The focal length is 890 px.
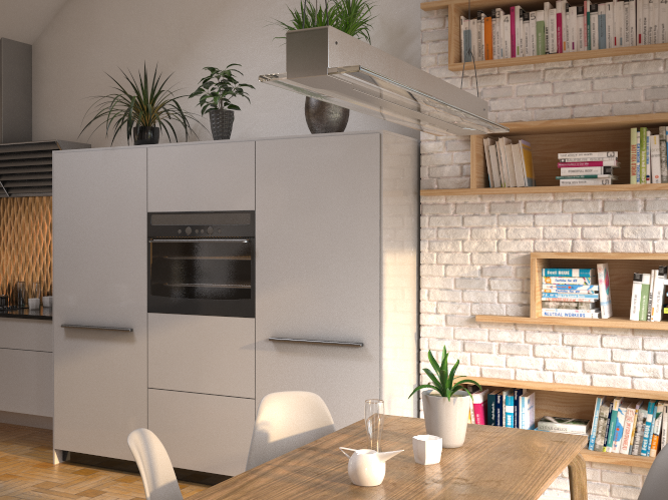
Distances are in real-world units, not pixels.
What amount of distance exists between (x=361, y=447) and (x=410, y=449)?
16 centimetres

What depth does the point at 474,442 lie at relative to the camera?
3054 millimetres

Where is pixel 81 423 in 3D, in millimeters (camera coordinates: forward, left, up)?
(5448, 1573, -1084)

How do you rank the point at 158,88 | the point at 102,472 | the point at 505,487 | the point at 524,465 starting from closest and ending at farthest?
the point at 505,487
the point at 524,465
the point at 102,472
the point at 158,88

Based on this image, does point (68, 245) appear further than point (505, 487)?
Yes

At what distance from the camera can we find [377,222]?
181 inches

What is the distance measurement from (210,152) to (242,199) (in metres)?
0.35

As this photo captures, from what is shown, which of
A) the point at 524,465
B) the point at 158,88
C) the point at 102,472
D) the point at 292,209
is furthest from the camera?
the point at 158,88

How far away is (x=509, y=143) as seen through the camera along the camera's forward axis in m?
4.97

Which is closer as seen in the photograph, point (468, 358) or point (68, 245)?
point (468, 358)

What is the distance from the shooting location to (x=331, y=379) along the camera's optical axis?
472 cm

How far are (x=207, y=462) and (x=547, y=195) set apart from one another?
2.39 meters

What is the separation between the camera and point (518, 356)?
189 inches

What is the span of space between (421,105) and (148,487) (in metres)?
1.44

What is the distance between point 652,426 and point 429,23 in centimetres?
242

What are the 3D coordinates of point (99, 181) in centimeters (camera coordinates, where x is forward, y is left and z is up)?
(536, 144, 42)

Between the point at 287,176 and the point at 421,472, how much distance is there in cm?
246

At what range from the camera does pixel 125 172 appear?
528 cm

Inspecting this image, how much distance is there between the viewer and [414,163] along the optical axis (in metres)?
5.01

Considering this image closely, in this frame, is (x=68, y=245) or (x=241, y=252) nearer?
(x=241, y=252)

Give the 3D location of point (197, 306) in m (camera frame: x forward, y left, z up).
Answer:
(5.07, 0.79, -0.32)

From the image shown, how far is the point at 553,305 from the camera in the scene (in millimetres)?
4786

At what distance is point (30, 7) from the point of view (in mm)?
6282
